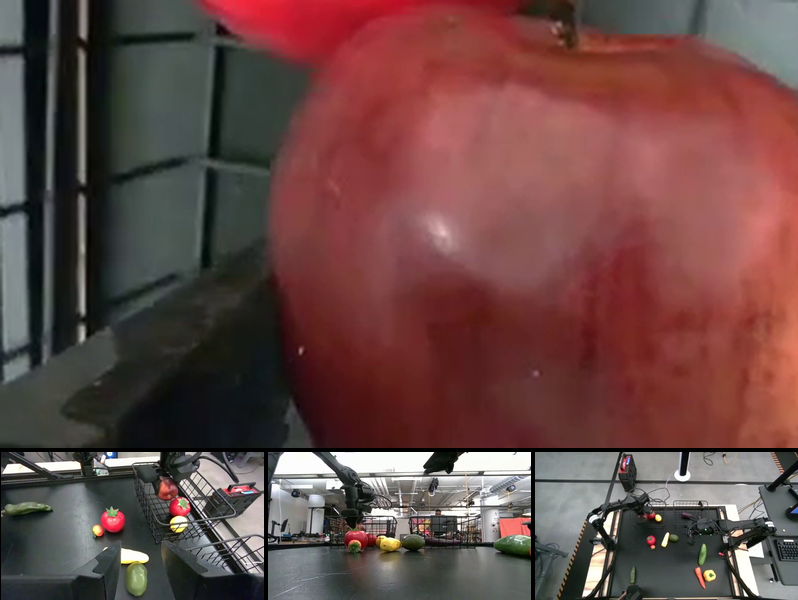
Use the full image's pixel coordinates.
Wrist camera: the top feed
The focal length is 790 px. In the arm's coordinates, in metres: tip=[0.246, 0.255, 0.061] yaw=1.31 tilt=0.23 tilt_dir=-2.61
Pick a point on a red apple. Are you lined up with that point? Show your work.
Red apple: at (563, 296)
Where the gripper would land: (544, 266)
Offset right in the picture ≈ 0.005 m
Offset up in the picture ≈ 0.014 m (measured parallel to the ground, though from here the point appears below the landing spot)
Picture right, in the arm's axes = (cos(yaw), sin(yaw)) = (cos(1.31), sin(1.31)) = (0.258, 0.966)
Picture up, in the arm's axes = (-sin(yaw), cos(yaw)) = (-0.966, 0.258)
Move = offset right · picture right + offset up · picture up = 0.005 · (0.258, 0.966) + 0.014 · (-0.966, 0.258) = (-0.012, 0.008) m
New position = tip + move = (0.246, 0.255) + (-0.012, 0.008) = (0.234, 0.263) m
Distance to move = √((-0.012)² + 0.008²) = 0.014 m
Lined up (within 0.02 m)? 0.014 < 0.02, so yes
